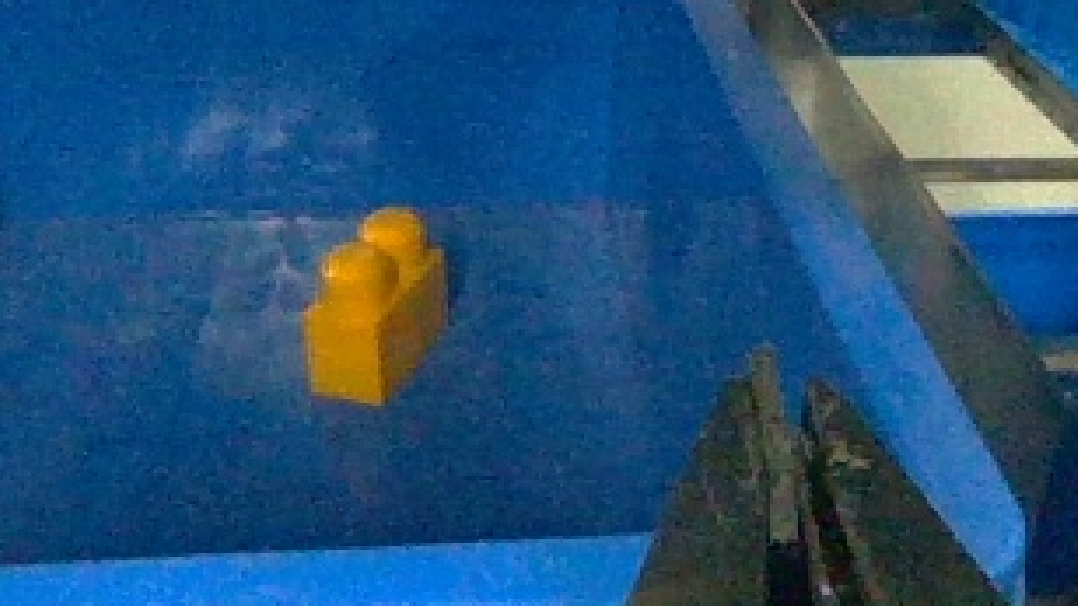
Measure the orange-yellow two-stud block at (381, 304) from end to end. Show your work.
True span ≈ 7.6 cm
Edge pixels: (348, 398), (414, 213)
Apparent span = √((414 - 348)² + (398 - 213)²) = 196 px
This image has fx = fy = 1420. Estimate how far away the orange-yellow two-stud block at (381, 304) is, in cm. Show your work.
Distance from the camera = focal length × true span / apparent span = 1420 × 7.6 / 196 = 55.1 cm
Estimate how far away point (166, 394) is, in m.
0.559
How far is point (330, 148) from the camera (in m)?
0.682
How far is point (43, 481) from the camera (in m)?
0.509
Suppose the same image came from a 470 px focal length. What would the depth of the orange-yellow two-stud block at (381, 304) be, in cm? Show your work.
Distance from the camera = focal length × true span / apparent span = 470 × 7.6 / 196 = 18.2 cm
